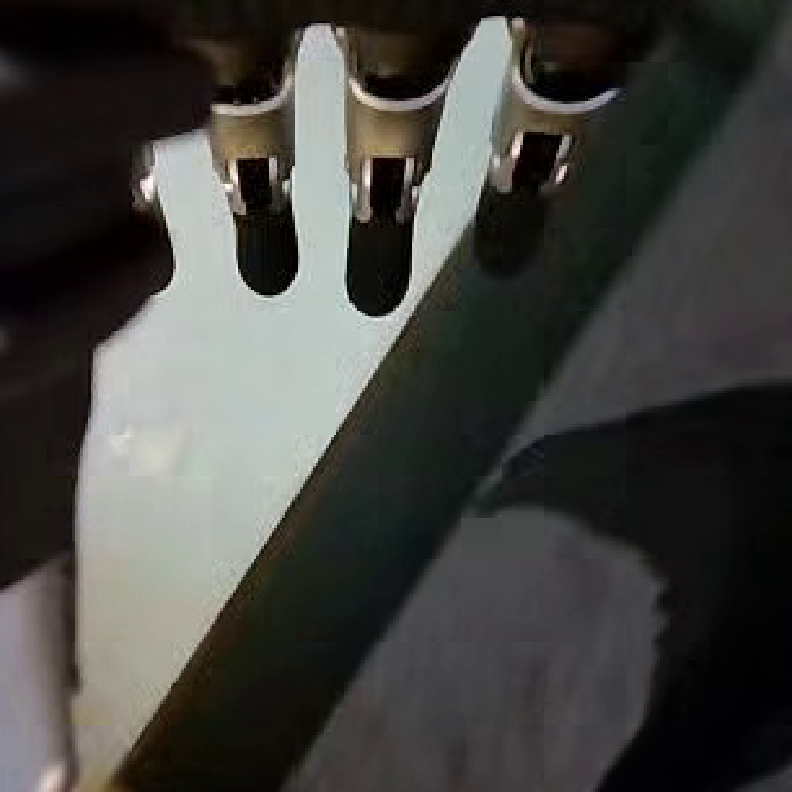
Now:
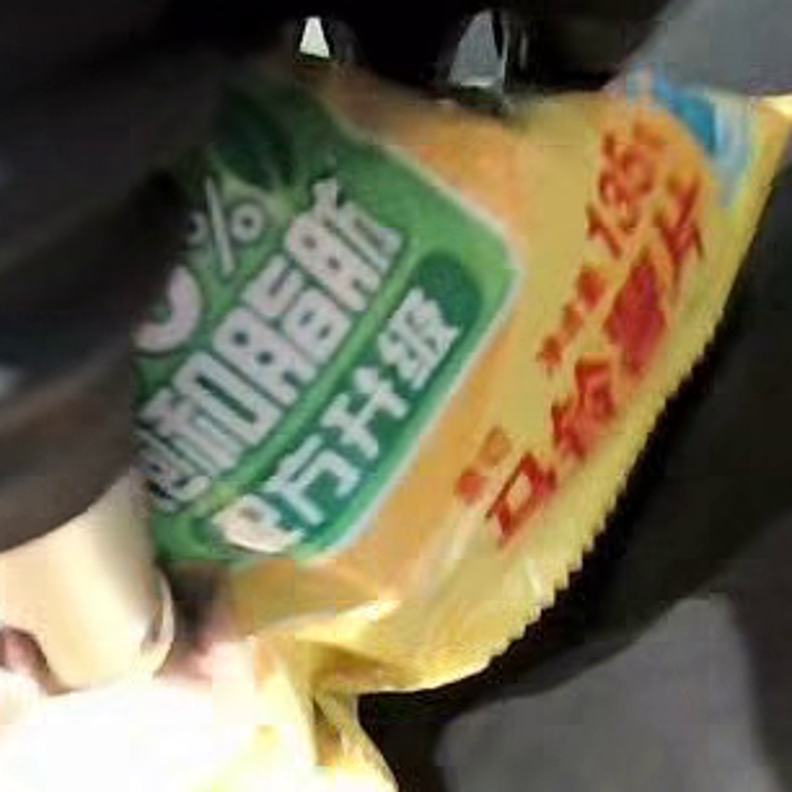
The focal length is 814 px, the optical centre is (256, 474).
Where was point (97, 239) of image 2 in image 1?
on the gripper
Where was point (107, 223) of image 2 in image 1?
on the gripper
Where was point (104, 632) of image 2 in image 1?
on the gripper
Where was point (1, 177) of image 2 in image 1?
on the gripper
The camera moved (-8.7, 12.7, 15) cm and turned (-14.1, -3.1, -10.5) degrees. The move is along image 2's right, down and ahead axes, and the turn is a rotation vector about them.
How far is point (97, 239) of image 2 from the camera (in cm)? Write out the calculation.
Match in image 1: it moves with the camera, so can't triangulate
Depth ~ 6.1 cm
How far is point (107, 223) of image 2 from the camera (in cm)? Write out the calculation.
Match in image 1: it moves with the camera, so can't triangulate
Depth ~ 6.2 cm
